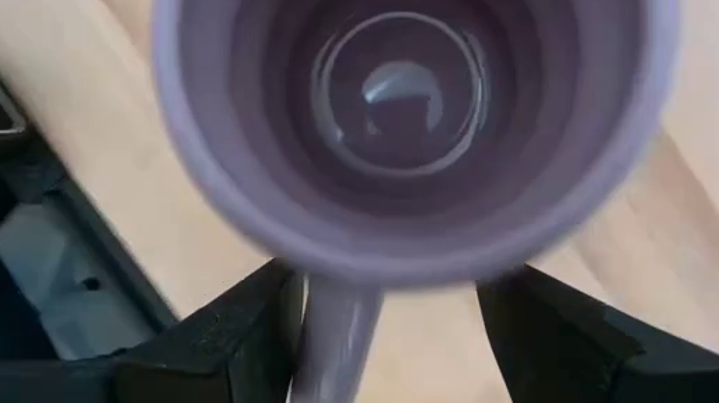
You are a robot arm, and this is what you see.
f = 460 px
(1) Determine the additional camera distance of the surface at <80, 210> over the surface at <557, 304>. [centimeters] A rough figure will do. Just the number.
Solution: 12
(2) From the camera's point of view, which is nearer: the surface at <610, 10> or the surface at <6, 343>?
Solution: surface at <610, 10>
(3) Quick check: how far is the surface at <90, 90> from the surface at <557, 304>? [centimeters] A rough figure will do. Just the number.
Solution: 19
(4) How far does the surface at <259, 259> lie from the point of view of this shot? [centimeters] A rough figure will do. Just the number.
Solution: 18
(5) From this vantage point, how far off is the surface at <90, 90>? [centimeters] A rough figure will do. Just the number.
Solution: 18
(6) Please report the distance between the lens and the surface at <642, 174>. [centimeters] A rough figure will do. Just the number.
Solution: 17
